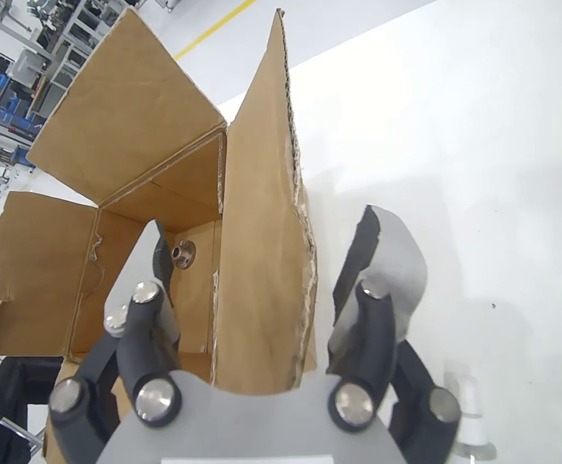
### What is the distance between the camera and the fitting at (183, 254)? Use millimeters. A rough figure will do.
484 millimeters

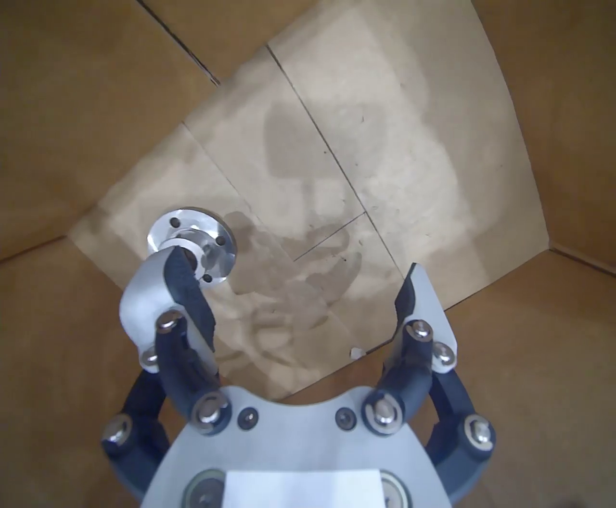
### What is the distance between the camera and the box floor at (375, 158)? Use millimeters. A rough figure will do.
144 millimeters

